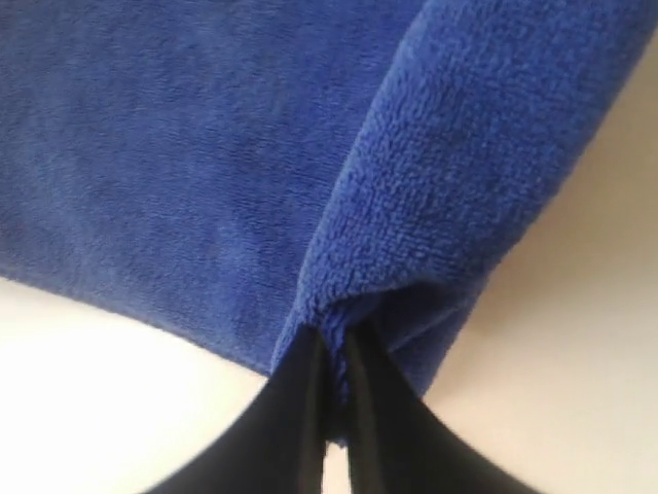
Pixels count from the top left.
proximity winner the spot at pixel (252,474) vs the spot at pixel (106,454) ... the spot at pixel (252,474)
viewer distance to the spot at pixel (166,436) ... 19 cm
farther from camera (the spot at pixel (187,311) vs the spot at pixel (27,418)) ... the spot at pixel (27,418)
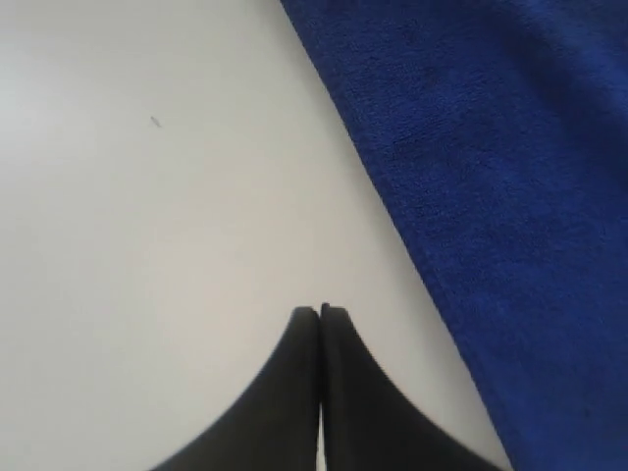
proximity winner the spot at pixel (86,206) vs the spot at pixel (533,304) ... the spot at pixel (533,304)
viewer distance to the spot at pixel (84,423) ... 21 cm
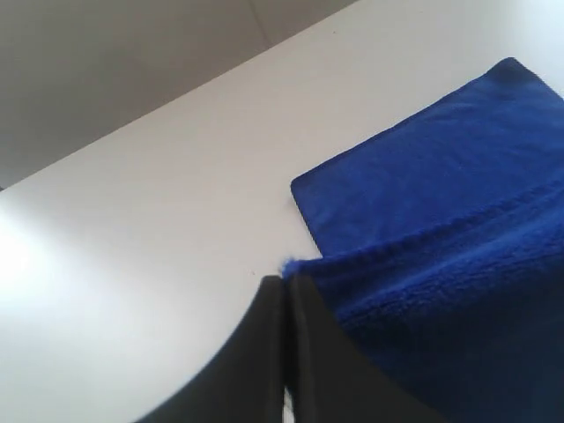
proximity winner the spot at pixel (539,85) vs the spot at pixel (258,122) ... the spot at pixel (539,85)
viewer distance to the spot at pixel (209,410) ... 6 cm
